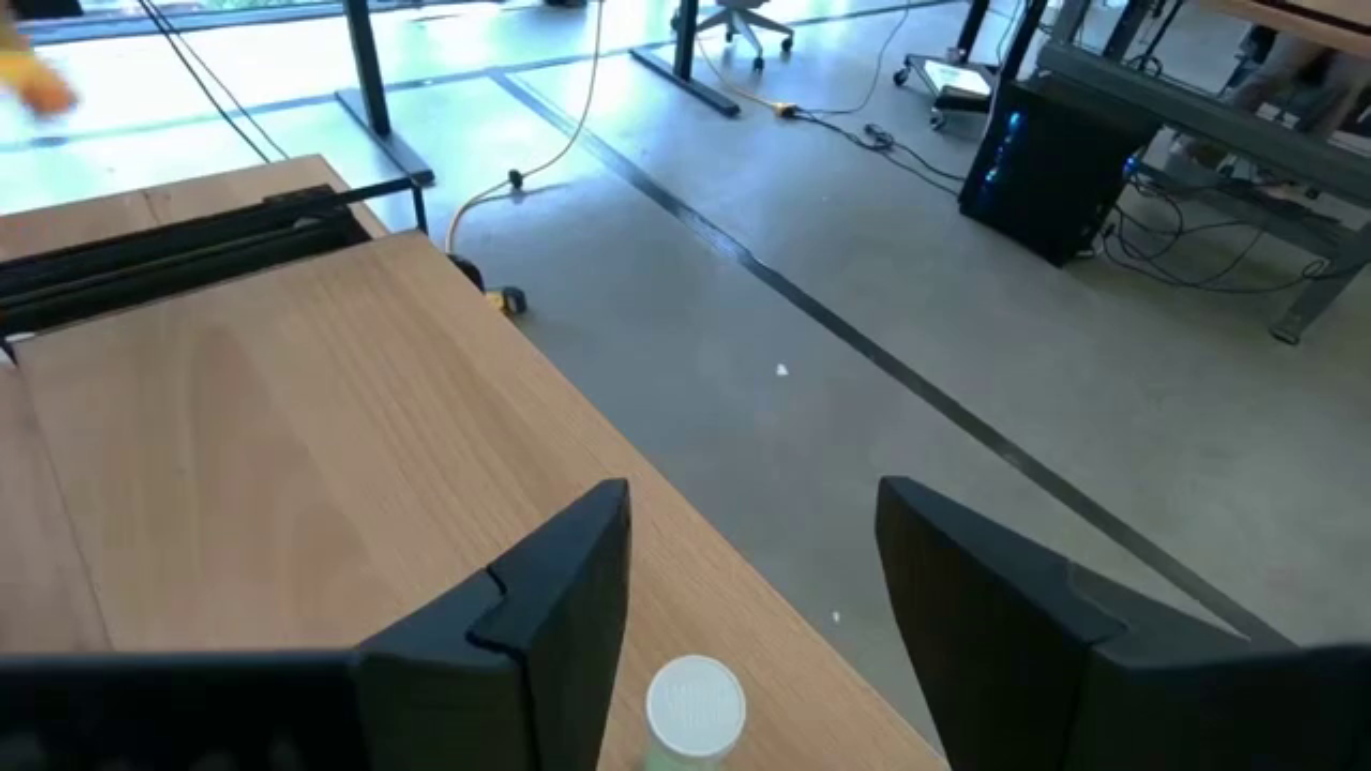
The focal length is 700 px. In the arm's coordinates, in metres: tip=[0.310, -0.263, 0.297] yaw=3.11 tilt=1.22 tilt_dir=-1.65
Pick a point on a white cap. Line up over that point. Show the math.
White cap: pixel (697, 703)
Where the gripper would land: (694, 748)
Offset right in the picture ≈ 0.001 m
Offset up in the picture ≈ 0.011 m
Picture right, in the arm's axes = (cos(yaw), sin(yaw)) = (cos(3.11), sin(3.11)) = (-1.000, 0.032)
Picture up, in the arm's axes = (-sin(yaw), cos(yaw)) = (-0.032, -1.000)
Move = offset right * picture right + offset up * picture up = 0.001 * (-1.000, 0.032) + 0.011 * (-0.032, -1.000) = (-0.001, -0.011) m
Goal = tip + move = (0.310, -0.263) + (-0.001, -0.011) = (0.309, -0.274) m
Distance to move = sqrt((-0.001)^2 + (-0.011)^2) = 0.011 m
Lined up before the move (within 0.02 m)? 0.011 < 0.02, so yes
